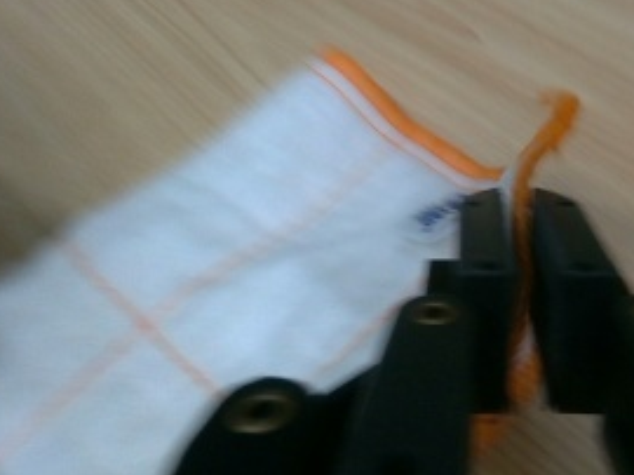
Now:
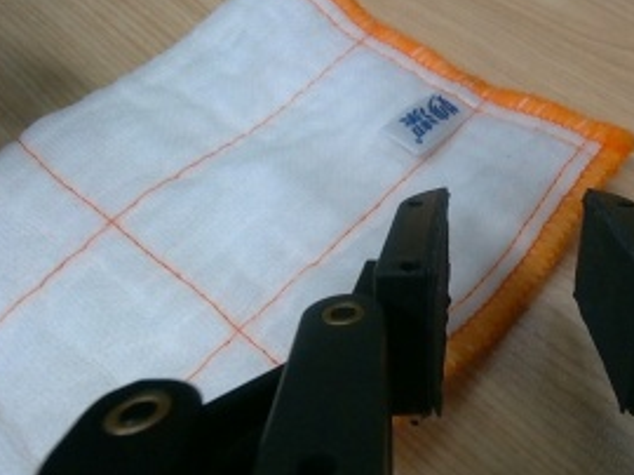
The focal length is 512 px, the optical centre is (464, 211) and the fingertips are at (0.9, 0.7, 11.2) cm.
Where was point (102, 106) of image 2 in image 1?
[143, 205]
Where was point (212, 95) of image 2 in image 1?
[248, 194]
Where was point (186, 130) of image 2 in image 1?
[222, 230]
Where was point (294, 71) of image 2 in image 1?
[327, 171]
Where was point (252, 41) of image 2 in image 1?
[289, 140]
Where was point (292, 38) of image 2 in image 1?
[327, 138]
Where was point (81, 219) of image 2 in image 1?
[116, 321]
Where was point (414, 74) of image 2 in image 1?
[441, 173]
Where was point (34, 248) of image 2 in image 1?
[71, 350]
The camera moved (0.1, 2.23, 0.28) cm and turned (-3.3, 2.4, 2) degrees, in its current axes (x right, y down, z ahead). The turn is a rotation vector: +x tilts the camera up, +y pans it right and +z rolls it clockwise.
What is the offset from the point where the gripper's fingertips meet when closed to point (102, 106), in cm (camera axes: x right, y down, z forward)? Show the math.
Match in image 1: (143, 205)
Lens distortion: small
Corrected for the turn = (143, 205) rotated by (3.3, -2.4, -2) degrees = (111, 187)
Parallax in y = 187 - 106 = 81 px
Pixels from centre = 187 - 211 = -24 px
Depth = (focal length * move down - pixels from centre * move ahead) / parallax = (512 * 2.23 - (-24) * 0.28) / 81 = (1141.76 - (-6.72)) / 81 = 1148.48 / 81 = 14.2 cm
Right of the camera = (x - centre x) * depth / focal length = (102 - 464) * 14.2 / 512 = -10.0 cm
Down from the camera = (y - centre y) * depth / focal length = (106 - 211) * 14.2 / 512 = -2.9 cm
Offset = (right, down, depth) - fingertips = (-10.0, -2.9, 14.2) - (0.9, 0.7, 11.2) = (-10.9, -3.6, 3.0) cm
Between the fingers? no
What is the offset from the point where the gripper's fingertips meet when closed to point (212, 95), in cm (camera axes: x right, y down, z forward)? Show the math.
Match in image 1: (248, 194)
Lens distortion: small
Corrected for the turn = (248, 194) rotated by (3.3, -2.4, -2) degrees = (221, 172)
Parallax in y = 172 - 95 = 77 px
Pixels from centre = 172 - 211 = -39 px
Depth = (focal length * move down - pixels from centre * move ahead) / parallax = (512 * 2.23 - (-39) * 0.28) / 77 = (1141.76 - (-10.92)) / 77 = 1152.68 / 77 = 15.0 cm
Right of the camera = (x - centre x) * depth / focal length = (212 - 464) * 15.0 / 512 = -7.4 cm
Down from the camera = (y - centre y) * depth / focal length = (95 - 211) * 15.0 / 512 = -3.4 cm
Offset = (right, down, depth) - fingertips = (-7.4, -3.4, 15.0) - (0.9, 0.7, 11.2) = (-8.3, -4.1, 3.8) cm
Between the fingers? no
